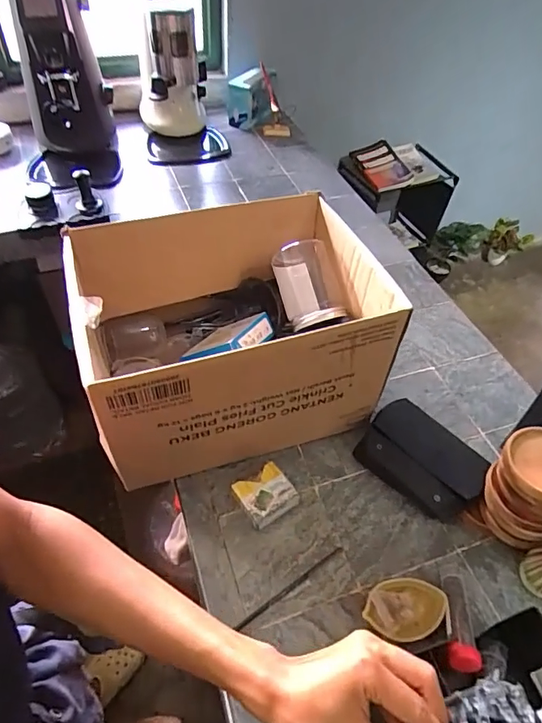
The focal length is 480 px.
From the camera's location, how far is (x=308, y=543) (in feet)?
2.142

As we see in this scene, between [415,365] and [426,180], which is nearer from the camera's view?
[415,365]

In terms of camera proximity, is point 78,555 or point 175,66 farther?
point 175,66

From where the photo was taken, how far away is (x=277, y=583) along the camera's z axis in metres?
0.614

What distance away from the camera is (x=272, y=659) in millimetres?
396

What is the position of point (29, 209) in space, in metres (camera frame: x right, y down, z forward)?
(-0.596, -0.377, 1.178)

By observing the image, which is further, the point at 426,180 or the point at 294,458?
the point at 426,180

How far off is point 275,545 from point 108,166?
1.141m

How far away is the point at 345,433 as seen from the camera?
0.783 meters

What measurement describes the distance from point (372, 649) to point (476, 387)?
60.3 centimetres

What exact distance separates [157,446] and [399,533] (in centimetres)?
35.5

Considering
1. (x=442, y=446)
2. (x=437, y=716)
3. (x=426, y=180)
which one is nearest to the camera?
(x=437, y=716)

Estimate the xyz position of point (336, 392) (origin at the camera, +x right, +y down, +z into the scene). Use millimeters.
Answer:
(93, 44, 673)

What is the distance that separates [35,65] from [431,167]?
1.549 m

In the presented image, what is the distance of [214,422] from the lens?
619 mm

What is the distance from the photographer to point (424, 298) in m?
1.038

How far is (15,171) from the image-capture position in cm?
127.8

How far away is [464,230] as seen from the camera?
252.5 centimetres

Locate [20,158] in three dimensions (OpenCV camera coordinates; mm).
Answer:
(-707, -572, 1347)

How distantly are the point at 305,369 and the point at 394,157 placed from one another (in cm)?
174.9

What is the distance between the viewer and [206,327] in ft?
2.825

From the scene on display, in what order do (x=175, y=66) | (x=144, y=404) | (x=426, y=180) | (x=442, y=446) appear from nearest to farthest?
(x=144, y=404), (x=442, y=446), (x=175, y=66), (x=426, y=180)

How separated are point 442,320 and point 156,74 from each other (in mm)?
1032
